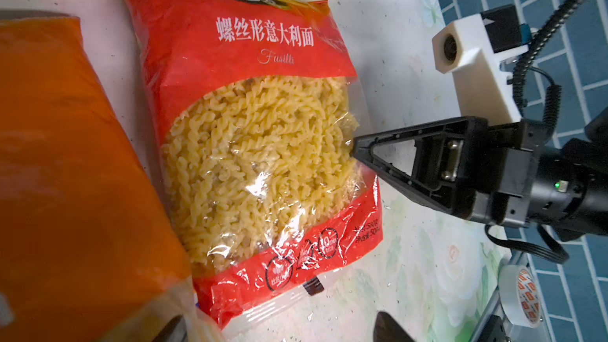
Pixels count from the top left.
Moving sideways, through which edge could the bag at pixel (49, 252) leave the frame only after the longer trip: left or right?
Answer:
right
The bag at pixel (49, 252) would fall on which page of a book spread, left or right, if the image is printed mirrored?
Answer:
right
